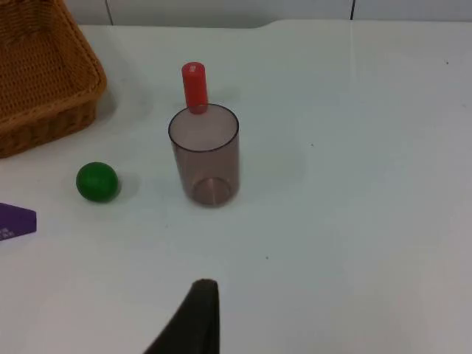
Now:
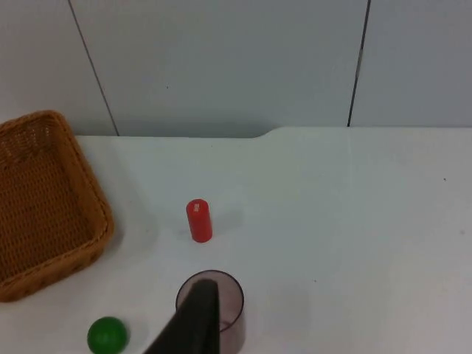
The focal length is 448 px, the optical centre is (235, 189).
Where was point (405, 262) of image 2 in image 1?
[405, 130]
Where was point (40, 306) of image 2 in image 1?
[29, 162]
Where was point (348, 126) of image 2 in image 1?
[351, 19]
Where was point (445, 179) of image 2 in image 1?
[448, 64]
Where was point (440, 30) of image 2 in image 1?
out of view
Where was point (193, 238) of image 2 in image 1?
[188, 109]
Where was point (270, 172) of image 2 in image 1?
[269, 57]
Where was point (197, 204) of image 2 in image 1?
[193, 66]
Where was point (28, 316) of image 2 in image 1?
[16, 171]
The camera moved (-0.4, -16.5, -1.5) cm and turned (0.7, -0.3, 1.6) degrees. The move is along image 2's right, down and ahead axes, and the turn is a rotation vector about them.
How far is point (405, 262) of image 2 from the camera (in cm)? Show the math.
In image 1: (405, 130)
Lens distortion: small
Corrected for the turn = (405, 130) rotated by (-0.7, 0.3, -1.6) degrees = (406, 131)
Parallax in y = 131 - 262 = -131 px
Pixels from centre = 131 - 189 = -58 px
Depth = (focal length · move down - pixels from centre · move ahead) / parallax = (448 · (-16.5) - (-58) · (-1.5)) / (-131) = (-7392 - 87) / (-131) = -7479 / (-131) = 57.1 cm
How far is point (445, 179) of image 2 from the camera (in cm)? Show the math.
In image 1: (448, 64)
Lens distortion: small
Corrected for the turn = (448, 64) rotated by (-0.7, 0.3, -1.6) degrees = (447, 64)
Parallax in y = 64 - 179 = -115 px
Pixels from centre = 64 - 189 = -125 px
Depth = (focal length · move down - pixels from centre · move ahead) / parallax = (448 · (-16.5) - (-125) · (-1.5)) / (-115) = (-7392 - 187.5) / (-115) = -7579.5 / (-115) = 65.9 cm
